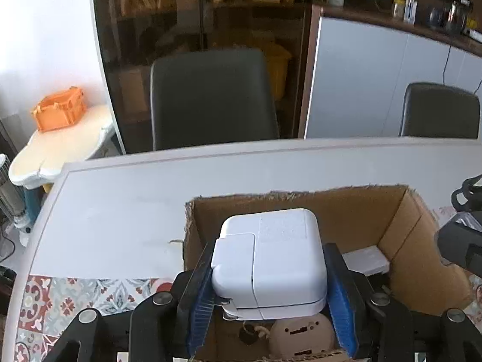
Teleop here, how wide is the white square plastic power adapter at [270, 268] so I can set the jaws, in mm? 41 mm
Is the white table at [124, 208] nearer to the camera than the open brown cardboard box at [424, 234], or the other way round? The open brown cardboard box
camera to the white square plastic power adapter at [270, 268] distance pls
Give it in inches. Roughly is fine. 3 in
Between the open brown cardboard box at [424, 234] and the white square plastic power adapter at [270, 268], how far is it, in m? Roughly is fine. 0.22 m
